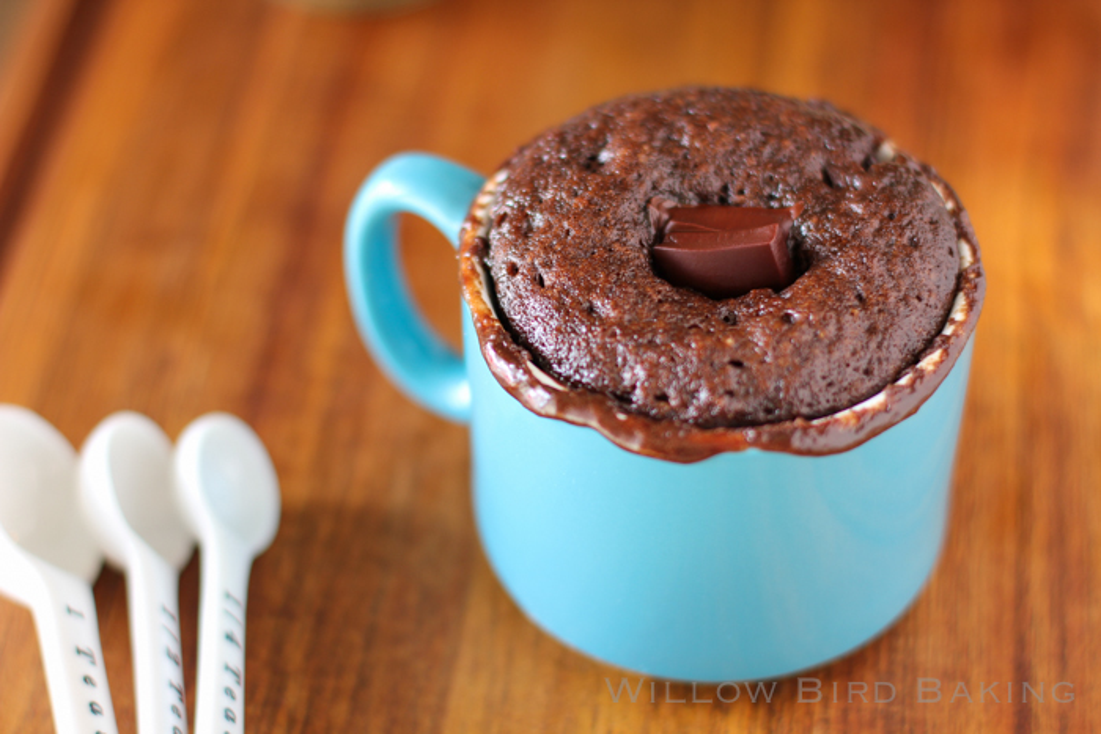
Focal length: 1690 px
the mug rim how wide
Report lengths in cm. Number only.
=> 7.2
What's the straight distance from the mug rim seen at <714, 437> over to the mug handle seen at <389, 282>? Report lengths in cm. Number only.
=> 9.4
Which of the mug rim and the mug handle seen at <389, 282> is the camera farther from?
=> mug handle
